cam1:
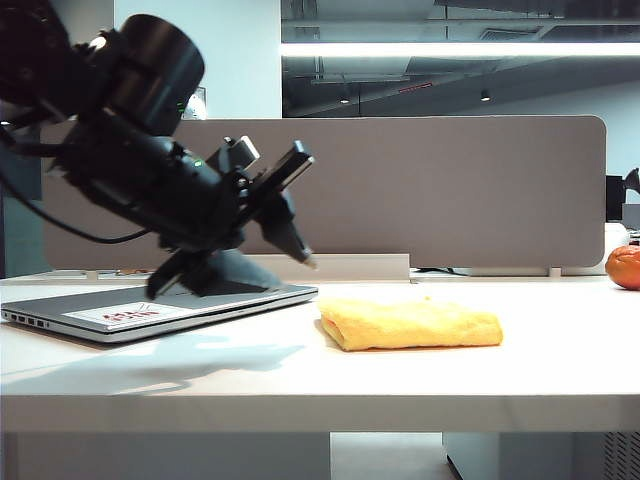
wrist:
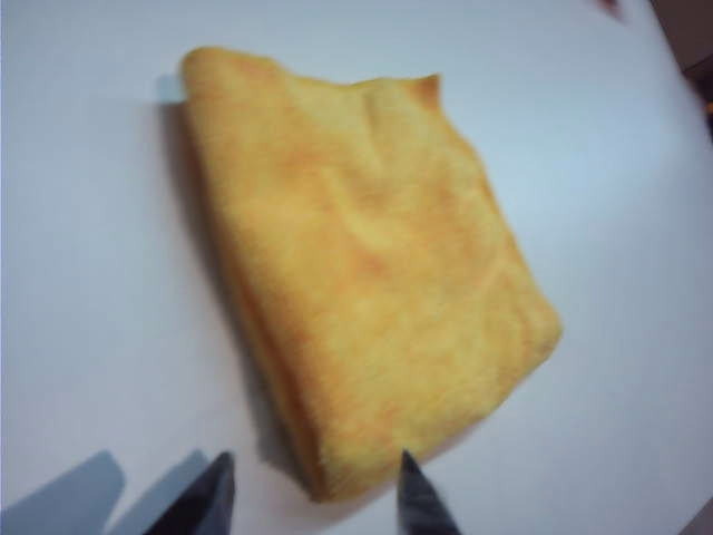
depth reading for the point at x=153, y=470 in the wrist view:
143mm
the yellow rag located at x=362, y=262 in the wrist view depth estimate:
193mm
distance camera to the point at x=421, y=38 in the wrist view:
313mm
